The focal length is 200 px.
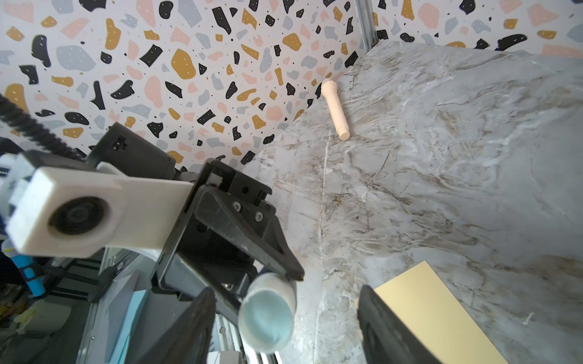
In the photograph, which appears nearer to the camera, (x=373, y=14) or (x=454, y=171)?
(x=454, y=171)

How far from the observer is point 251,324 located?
3.43 inches

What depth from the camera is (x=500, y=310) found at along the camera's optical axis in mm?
249

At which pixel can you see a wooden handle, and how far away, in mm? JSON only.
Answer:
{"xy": [334, 109], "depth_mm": 559}

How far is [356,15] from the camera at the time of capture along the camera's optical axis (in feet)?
2.19

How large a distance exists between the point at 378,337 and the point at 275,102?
2.289 feet

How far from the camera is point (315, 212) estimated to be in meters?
0.46

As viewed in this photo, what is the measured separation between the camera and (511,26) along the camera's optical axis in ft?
1.37

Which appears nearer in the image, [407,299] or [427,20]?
[407,299]

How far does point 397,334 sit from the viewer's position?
0.07 meters

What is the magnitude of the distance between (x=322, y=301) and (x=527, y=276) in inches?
10.64

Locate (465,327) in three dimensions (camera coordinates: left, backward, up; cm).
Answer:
(-22.3, -25.5, -17.3)

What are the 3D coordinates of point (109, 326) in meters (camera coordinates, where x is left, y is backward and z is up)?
(0.473, -0.546, -0.366)

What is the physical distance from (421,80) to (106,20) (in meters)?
0.74

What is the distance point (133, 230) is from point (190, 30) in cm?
56.8

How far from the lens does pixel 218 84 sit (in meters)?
0.60

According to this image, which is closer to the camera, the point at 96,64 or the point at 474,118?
the point at 474,118

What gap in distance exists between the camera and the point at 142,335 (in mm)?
512
